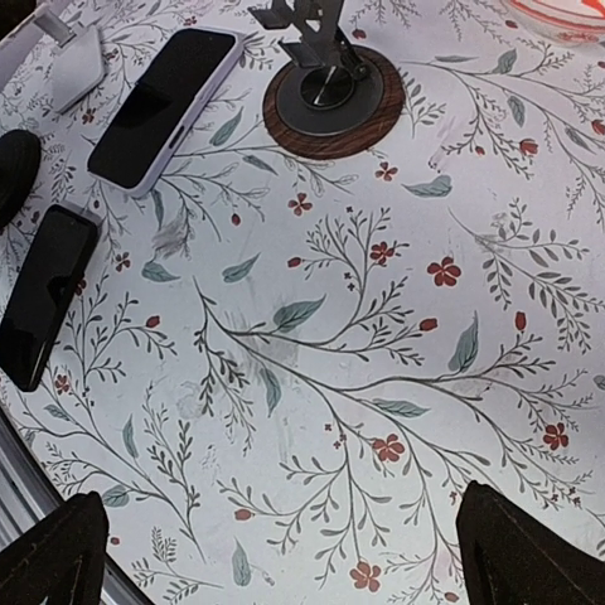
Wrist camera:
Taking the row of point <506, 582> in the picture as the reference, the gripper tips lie above it.
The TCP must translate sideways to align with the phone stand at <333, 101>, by 4 centimeters to the right.
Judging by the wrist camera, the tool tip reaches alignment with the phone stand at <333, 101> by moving up.
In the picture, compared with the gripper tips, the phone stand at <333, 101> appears higher.
